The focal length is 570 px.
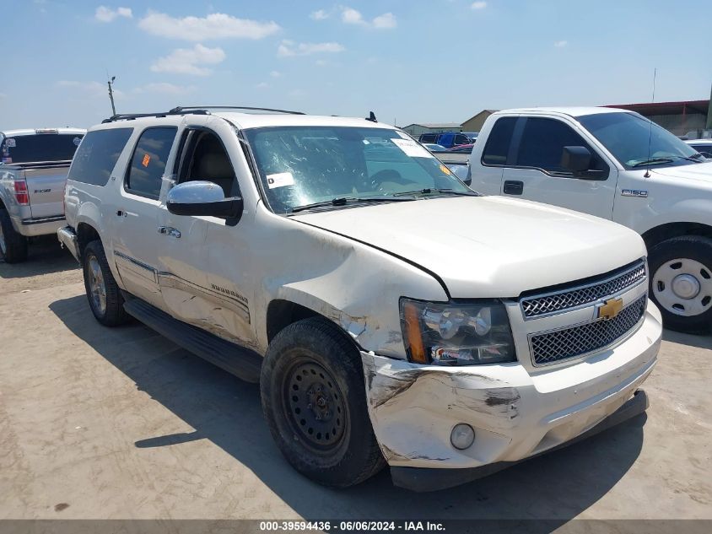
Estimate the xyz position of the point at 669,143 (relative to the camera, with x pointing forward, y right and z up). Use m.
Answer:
(6.03, 3.32, 1.30)

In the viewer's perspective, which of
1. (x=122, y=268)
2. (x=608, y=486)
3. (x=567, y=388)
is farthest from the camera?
(x=122, y=268)

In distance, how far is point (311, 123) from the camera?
13.0 feet

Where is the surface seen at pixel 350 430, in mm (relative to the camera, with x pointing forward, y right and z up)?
(2664, -25, -765)

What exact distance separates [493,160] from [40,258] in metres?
7.46

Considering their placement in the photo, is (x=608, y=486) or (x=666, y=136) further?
(x=666, y=136)

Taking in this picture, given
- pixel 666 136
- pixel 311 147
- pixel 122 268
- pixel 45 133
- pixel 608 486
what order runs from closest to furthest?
pixel 608 486 < pixel 311 147 < pixel 122 268 < pixel 666 136 < pixel 45 133

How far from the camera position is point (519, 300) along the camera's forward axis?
2.42 metres

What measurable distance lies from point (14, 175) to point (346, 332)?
7428mm

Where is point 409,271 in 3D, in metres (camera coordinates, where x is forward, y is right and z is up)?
(2.45, 0.23, -0.02)

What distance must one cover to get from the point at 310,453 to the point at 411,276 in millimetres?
1186

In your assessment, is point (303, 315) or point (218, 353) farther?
point (218, 353)

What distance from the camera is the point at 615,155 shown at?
18.1 feet

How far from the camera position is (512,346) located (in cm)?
239

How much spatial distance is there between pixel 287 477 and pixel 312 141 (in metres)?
2.10

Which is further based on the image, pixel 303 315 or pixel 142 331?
pixel 142 331

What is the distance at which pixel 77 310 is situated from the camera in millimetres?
6362

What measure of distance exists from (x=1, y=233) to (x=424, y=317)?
351 inches

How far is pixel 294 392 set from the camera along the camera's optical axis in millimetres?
3039

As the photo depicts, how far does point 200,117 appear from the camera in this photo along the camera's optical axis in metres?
4.01

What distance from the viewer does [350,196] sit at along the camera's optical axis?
11.6 ft

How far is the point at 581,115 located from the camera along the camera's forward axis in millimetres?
5877

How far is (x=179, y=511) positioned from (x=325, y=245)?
152 cm
